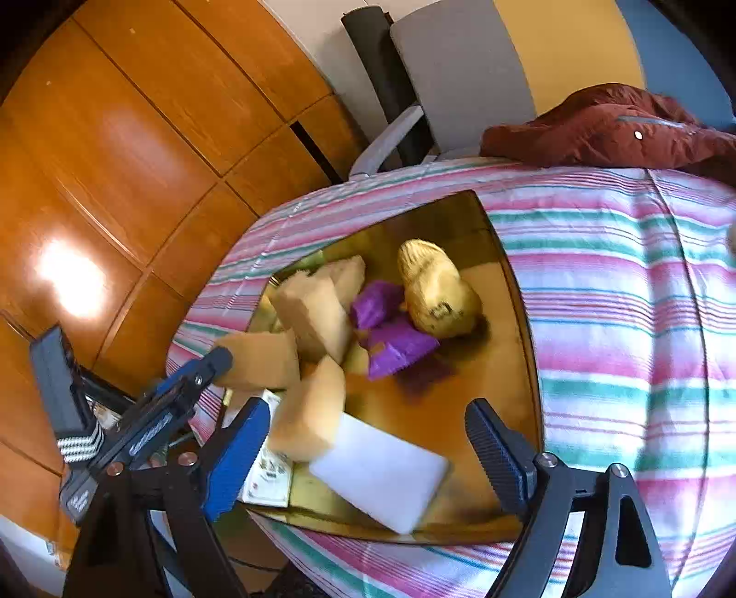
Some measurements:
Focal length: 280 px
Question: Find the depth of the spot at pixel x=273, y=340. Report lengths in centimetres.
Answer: Looks like 22.1cm.

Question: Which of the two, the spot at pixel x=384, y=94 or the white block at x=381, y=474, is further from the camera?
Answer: My answer is the spot at pixel x=384, y=94.

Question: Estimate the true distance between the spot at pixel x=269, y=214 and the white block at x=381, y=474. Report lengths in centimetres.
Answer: 73.2cm

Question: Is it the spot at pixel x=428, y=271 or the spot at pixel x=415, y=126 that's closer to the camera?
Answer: That's the spot at pixel x=428, y=271.

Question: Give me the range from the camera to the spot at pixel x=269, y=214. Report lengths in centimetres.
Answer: Depth: 71.5cm.

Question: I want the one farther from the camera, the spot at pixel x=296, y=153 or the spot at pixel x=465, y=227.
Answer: My answer is the spot at pixel x=296, y=153.

